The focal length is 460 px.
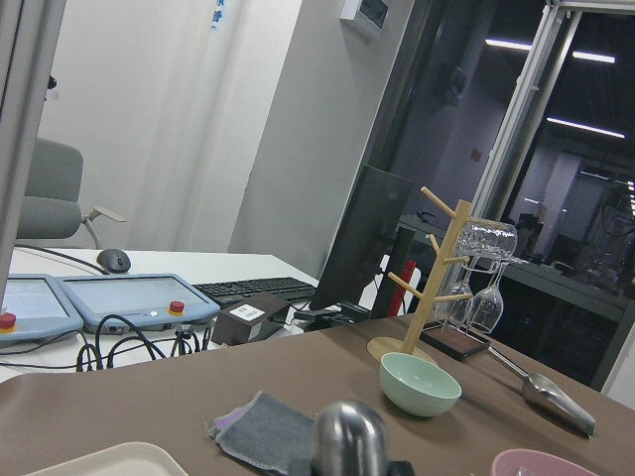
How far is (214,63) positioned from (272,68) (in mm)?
353

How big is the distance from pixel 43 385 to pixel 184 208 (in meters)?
2.22

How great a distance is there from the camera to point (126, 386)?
1.827 feet

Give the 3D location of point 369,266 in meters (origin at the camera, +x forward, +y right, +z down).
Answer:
(1.219, 0.136, 0.068)

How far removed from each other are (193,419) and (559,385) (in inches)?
35.46

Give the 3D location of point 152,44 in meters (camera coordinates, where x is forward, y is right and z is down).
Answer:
(2.455, -0.882, -1.048)

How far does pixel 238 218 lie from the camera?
2.45 meters

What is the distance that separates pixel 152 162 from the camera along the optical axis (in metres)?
2.69

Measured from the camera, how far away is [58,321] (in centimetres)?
78.7

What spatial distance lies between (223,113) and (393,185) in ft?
5.40

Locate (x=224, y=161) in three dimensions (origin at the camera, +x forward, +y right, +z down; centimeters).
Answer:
(249.8, -50.5, -43.1)

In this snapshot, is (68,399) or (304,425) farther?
(304,425)

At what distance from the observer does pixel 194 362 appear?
2.170 ft

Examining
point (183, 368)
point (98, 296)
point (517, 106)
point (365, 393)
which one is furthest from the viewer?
point (517, 106)

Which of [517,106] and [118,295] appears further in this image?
[517,106]

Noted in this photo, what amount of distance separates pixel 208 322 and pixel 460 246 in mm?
563

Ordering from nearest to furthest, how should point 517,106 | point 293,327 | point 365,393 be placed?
point 365,393
point 293,327
point 517,106

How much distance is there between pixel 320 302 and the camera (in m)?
0.97

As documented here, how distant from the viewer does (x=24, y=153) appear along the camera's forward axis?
0.40 meters

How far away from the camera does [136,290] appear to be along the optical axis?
102.6 centimetres

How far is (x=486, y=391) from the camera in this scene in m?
0.91

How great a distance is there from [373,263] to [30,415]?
90.2cm
